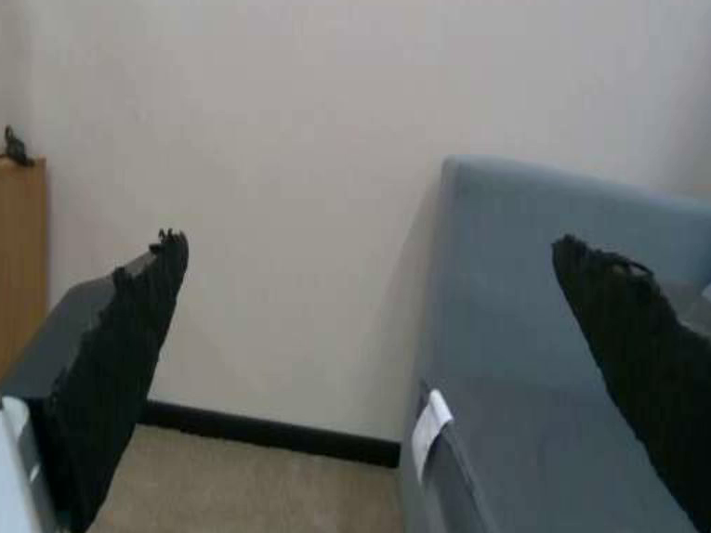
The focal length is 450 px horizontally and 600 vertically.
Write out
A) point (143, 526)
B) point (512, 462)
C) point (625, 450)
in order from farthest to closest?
1. point (143, 526)
2. point (625, 450)
3. point (512, 462)

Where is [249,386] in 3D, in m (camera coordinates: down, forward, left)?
(0.208, 1.043, 0.245)

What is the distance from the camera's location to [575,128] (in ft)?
3.192

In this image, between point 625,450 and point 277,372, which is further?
point 277,372

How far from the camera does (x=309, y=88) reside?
0.936m

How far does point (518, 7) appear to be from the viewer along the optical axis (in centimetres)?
92.3

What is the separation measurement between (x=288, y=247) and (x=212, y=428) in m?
0.370

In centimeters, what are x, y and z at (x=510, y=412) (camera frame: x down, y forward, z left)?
(16.9, 71.1, -23.9)

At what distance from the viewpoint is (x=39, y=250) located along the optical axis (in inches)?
36.24

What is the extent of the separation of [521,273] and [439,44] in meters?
0.389

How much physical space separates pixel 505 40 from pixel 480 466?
67.1cm

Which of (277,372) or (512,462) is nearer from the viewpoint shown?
(512,462)

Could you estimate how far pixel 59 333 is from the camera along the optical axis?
0.271 ft

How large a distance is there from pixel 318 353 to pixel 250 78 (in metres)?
0.476

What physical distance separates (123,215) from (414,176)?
0.634 meters

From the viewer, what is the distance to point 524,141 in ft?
3.198

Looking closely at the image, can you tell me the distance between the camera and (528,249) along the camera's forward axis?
83.7cm

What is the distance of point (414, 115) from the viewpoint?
95.5 centimetres

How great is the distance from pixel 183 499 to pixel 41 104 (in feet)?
2.230

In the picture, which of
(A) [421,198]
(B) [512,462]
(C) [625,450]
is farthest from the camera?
(A) [421,198]

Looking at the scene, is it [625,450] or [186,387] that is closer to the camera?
[625,450]

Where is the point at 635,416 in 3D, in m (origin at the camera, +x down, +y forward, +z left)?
(0.024, 0.099, -0.060)

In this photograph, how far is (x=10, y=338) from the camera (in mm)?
856
